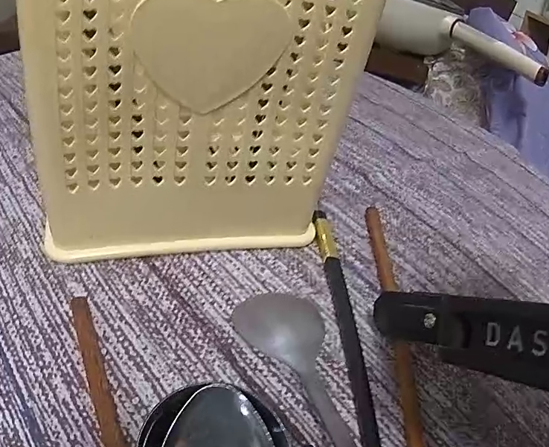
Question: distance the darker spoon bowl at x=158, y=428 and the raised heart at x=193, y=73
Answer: Approx. 12 cm

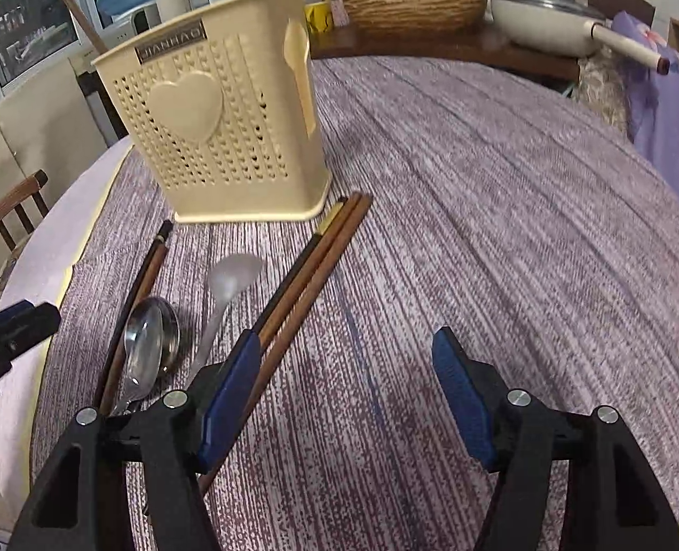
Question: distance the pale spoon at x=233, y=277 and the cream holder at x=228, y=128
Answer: Approx. 9 cm

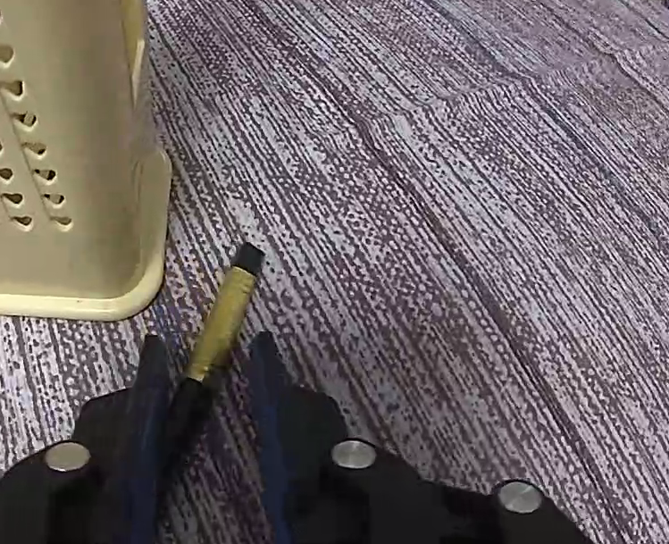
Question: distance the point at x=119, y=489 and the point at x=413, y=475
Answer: Approx. 4 cm

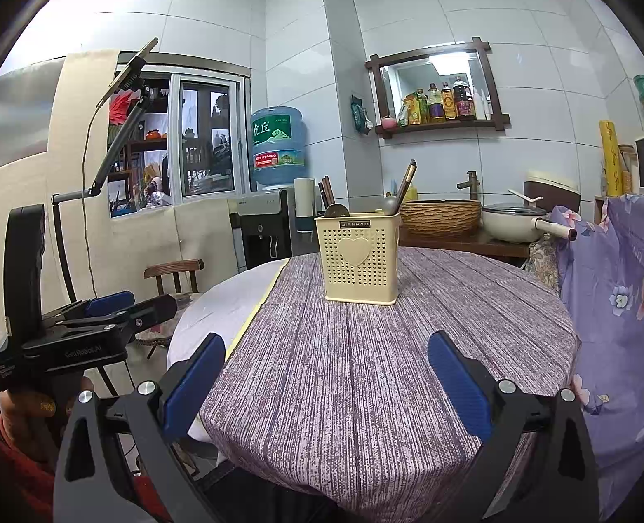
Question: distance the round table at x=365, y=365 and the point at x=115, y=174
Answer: Approx. 131 cm

